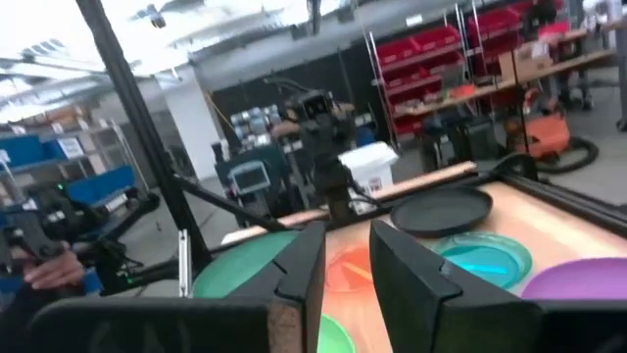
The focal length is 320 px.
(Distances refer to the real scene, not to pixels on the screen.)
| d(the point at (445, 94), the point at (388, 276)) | 3.43 m |
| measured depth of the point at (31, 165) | 3.29 m |
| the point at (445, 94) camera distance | 3.14 m |
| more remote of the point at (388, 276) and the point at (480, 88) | The point at (480, 88) |
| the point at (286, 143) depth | 2.77 m |
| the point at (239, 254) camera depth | 0.70 m |
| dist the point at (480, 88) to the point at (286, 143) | 1.86 m |
